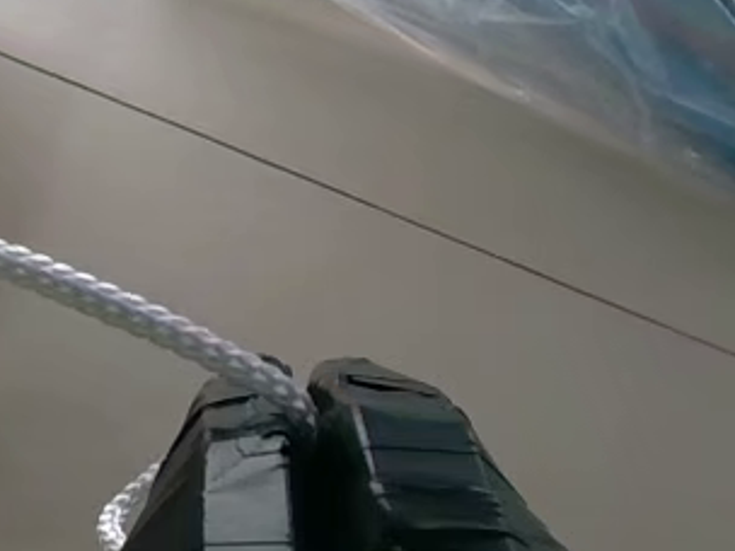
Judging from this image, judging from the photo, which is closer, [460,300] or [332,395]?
[332,395]

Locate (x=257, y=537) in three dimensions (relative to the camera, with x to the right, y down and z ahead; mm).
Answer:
(-8, 18, 65)

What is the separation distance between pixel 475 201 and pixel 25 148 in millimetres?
133

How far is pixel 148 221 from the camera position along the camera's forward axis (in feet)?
0.75

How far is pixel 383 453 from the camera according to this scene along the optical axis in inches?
2.86

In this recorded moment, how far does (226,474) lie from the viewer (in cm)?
7.1

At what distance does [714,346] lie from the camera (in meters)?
0.28

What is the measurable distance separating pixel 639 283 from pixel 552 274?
0.099 feet

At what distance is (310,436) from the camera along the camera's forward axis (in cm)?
8.1

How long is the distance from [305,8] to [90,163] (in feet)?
0.45

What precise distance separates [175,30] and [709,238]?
0.609 ft

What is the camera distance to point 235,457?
7.3 centimetres

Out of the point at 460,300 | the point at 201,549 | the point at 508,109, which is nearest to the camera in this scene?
the point at 201,549

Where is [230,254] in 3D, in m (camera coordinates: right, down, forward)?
(-0.033, -0.005, 0.231)

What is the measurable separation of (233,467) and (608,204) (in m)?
0.27

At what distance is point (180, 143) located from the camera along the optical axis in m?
0.26

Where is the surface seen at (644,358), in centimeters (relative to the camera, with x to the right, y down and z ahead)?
(7.1, 2.2, 26.4)

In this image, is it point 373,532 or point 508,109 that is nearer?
point 373,532

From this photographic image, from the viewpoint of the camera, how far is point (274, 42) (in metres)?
0.32

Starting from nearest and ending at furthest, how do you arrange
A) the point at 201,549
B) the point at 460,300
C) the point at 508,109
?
the point at 201,549 → the point at 460,300 → the point at 508,109

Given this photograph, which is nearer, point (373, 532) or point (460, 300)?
point (373, 532)

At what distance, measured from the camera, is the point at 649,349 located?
268mm

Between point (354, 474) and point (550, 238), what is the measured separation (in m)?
0.23
